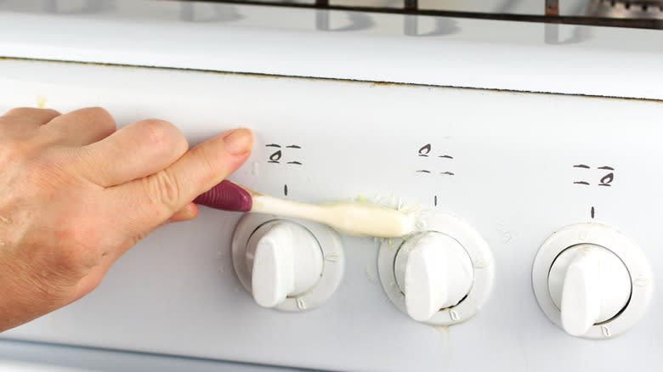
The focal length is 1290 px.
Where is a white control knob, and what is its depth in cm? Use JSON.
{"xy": [588, 286], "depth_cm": 62.2}
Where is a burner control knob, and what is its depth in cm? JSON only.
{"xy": [592, 281], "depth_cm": 62.4}
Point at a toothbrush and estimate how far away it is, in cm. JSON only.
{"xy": [313, 211], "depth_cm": 67.2}
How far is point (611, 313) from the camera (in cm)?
64.9
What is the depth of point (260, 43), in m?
0.687
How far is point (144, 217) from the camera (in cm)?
66.7
